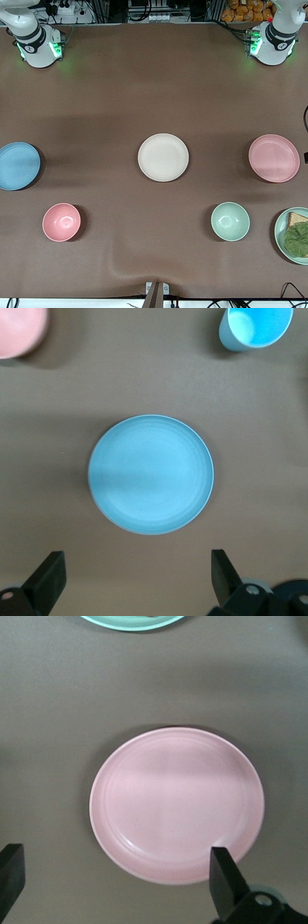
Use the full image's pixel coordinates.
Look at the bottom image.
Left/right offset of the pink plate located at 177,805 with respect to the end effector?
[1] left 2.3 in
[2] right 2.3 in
[2] right 2.3 in
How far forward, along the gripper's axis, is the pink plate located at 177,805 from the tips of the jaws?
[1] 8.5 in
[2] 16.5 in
[1] 8.5 in
